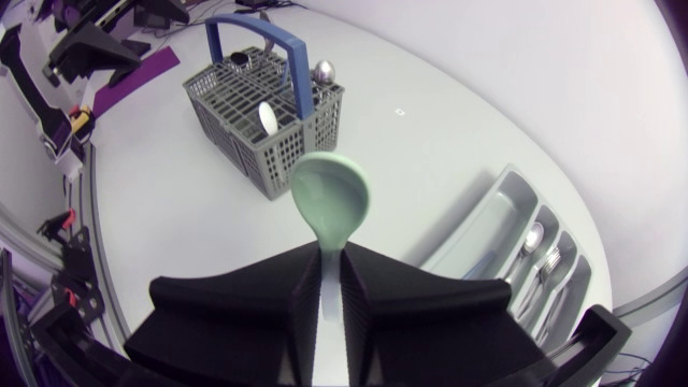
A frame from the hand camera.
From the camera, how far is the metal spoon at pixel (321, 73)?
[A] 106.1 centimeters
[B] 29.8 centimeters
[C] 200.4 centimeters
[D] 56.2 centimeters
B
distance the spot at (246, 77) and the spot at (531, 287)
[A] 12.6 centimeters
[B] 54.4 centimeters
[C] 113.0 centimeters
[D] 26.2 centimeters
B
the white spoon at pixel (267, 116) further than 11 centimeters from cam
[A] No
[B] Yes
B
Which has the lower depth value, the spot at (452, 38) or the spot at (246, 77)?
[A] the spot at (452, 38)
[B] the spot at (246, 77)
B
Would the spot at (199, 195) be more than 16 centimeters from the camera in this shot?
[A] No
[B] Yes
B
Which is at a greater distance from the camera, the spot at (183, 131) or the spot at (531, 287)?
[A] the spot at (531, 287)
[B] the spot at (183, 131)
B
